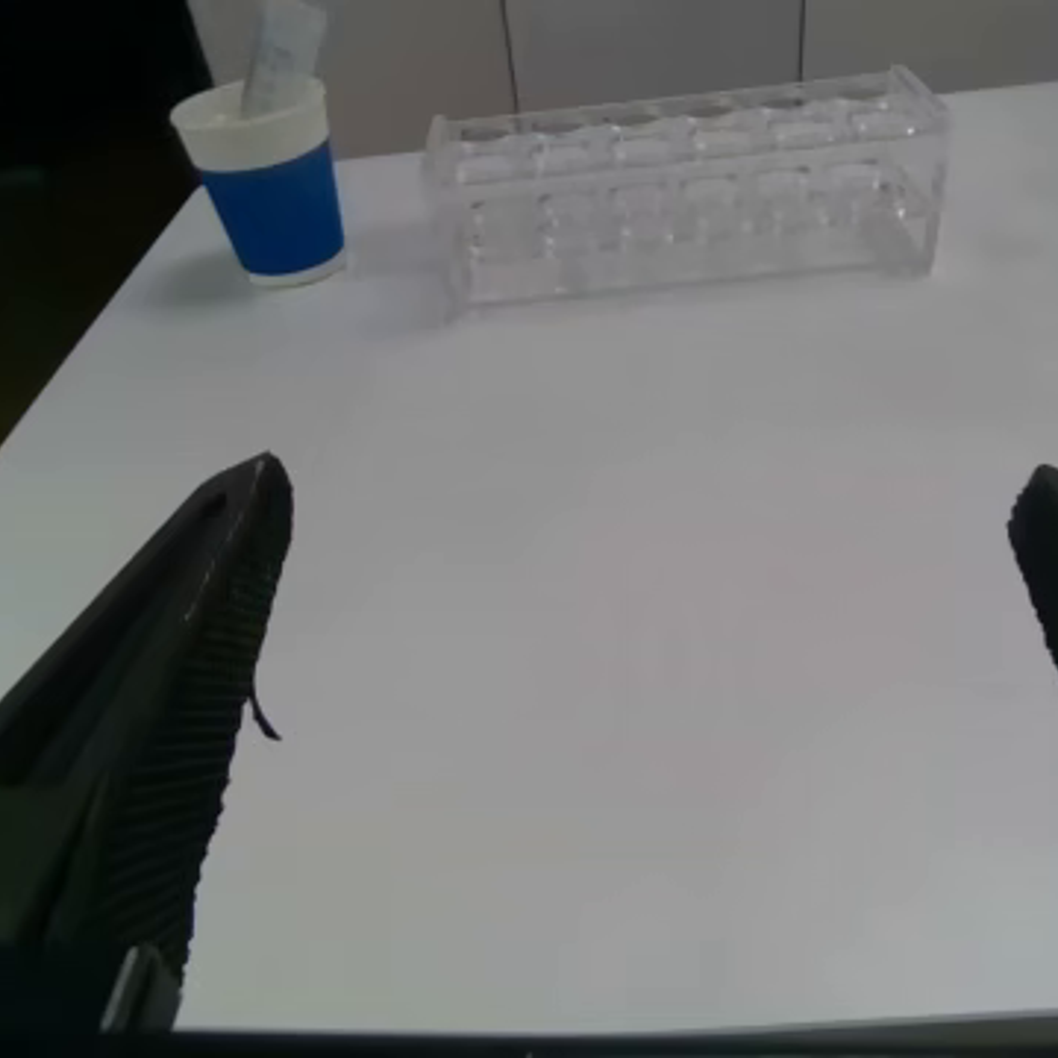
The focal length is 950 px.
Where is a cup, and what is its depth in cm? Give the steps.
Pixel: (263, 157)
Opposite edges: (250, 120), (271, 286)
Size in the image = sqrt((271 - 250)^2 + (286 - 120)^2) = 167 px
Real size ≈ 8.7 cm
Depth = focal length * real size / size in the image = 950 * 8.7 / 167 = 49.5 cm
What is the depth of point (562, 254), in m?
0.459
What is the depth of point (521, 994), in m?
0.223
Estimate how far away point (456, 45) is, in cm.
125.3
